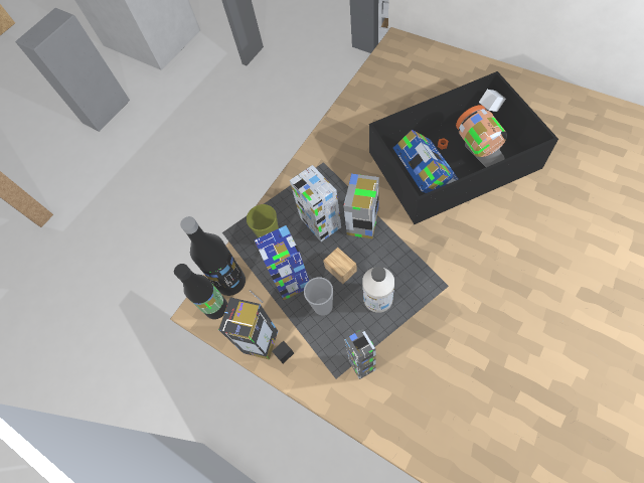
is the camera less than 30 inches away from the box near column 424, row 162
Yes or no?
no
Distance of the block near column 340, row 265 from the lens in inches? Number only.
43.2
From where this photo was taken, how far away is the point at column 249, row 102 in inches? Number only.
98.7
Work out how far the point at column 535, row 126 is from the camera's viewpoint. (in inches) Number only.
45.6
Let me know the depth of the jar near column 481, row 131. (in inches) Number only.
43.6
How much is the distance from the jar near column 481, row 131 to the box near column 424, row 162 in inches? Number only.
6.0
